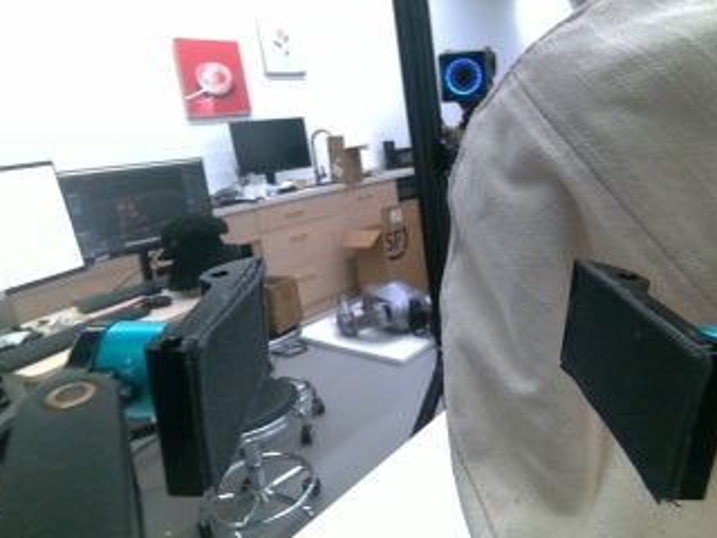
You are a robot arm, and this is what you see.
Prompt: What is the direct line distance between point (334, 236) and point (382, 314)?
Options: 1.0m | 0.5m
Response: 1.0m

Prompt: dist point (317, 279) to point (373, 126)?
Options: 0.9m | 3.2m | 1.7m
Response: 1.7m

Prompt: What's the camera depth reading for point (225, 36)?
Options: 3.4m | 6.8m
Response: 3.4m

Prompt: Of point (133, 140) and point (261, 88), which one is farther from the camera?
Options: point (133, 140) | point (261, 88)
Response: point (261, 88)

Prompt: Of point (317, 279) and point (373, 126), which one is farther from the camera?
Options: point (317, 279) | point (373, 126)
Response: point (373, 126)

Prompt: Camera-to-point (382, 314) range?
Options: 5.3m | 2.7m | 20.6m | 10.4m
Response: 2.7m

